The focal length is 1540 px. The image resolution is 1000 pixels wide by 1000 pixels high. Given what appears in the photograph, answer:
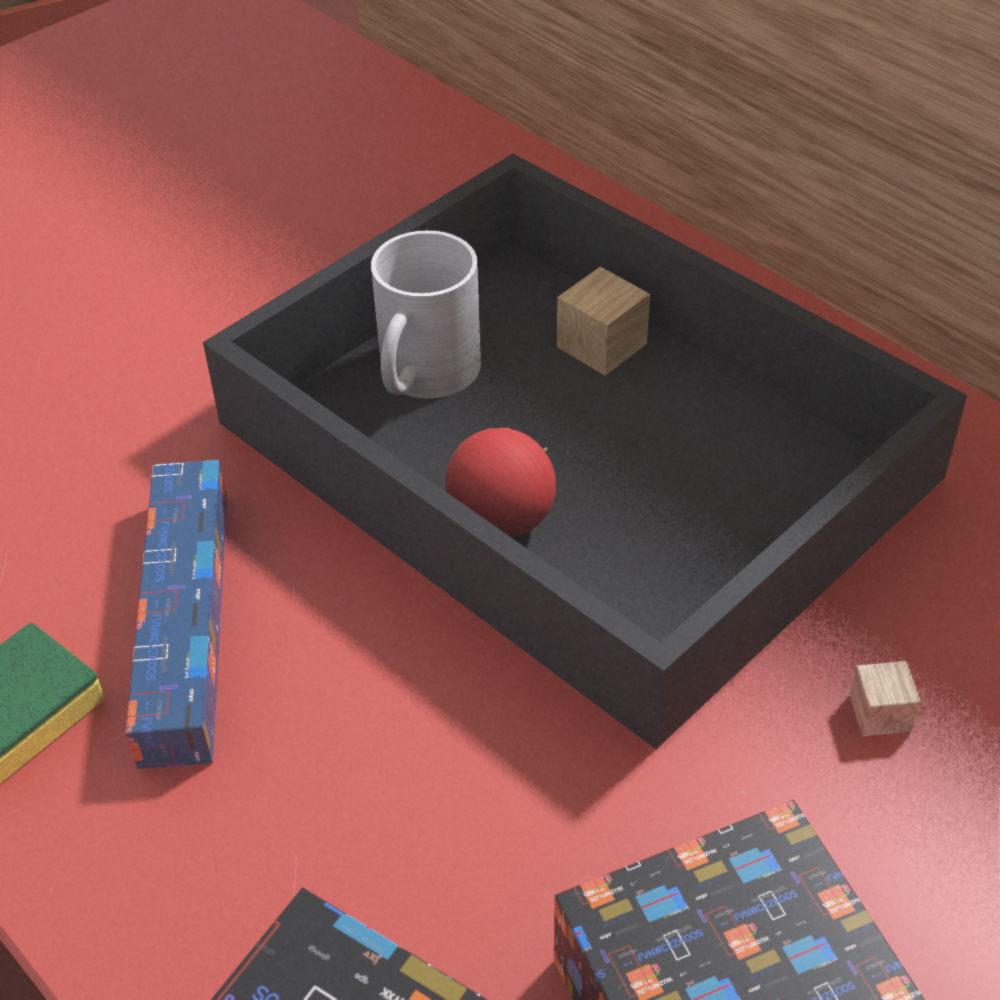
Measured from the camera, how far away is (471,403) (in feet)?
3.562

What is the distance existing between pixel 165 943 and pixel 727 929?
0.969 feet

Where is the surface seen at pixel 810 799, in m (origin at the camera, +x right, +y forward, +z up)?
(0.174, 0.861, -0.168)

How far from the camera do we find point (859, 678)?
2.900 ft

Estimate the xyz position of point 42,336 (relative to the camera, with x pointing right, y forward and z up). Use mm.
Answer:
(-342, 1150, 122)

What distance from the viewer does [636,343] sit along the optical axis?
111.4 centimetres

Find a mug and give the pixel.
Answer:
[427, 322]

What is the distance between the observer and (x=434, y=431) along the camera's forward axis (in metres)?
1.067

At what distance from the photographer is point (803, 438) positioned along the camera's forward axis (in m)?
1.055

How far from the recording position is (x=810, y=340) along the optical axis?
40.62 inches

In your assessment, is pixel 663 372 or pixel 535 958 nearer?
pixel 535 958

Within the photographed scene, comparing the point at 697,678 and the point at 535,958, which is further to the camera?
the point at 697,678

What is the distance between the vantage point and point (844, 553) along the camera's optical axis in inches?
37.64

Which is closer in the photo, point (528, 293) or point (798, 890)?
point (798, 890)

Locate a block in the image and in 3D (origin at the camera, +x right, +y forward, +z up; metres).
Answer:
(884, 698), at (0.218, 0.871, -0.113)

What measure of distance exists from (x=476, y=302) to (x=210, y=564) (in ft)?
0.878

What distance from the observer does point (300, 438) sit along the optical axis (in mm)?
999

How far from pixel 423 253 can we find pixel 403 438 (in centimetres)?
13.3

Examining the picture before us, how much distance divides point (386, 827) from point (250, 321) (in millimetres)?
371
